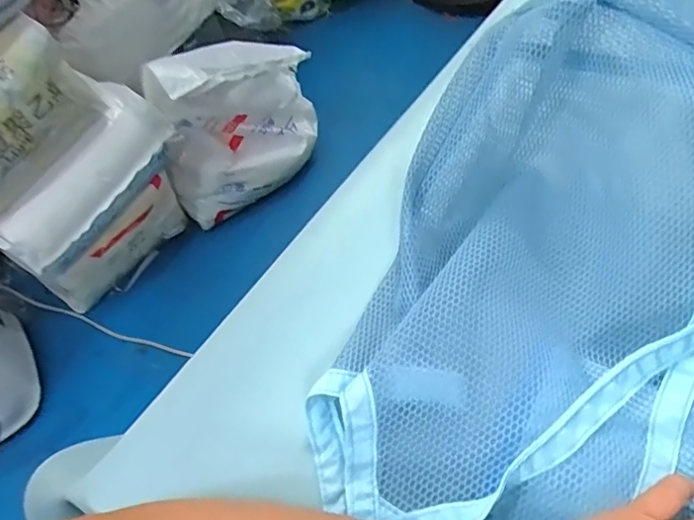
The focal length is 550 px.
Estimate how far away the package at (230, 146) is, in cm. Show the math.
Edge pixels: (213, 44), (213, 227)
Actual size ~ 40.9 cm
Size in the image = 227 - 44 = 183 px
Depth = focal length * actual size / size in the image = 550 * 40.9 / 183 = 122.9 cm
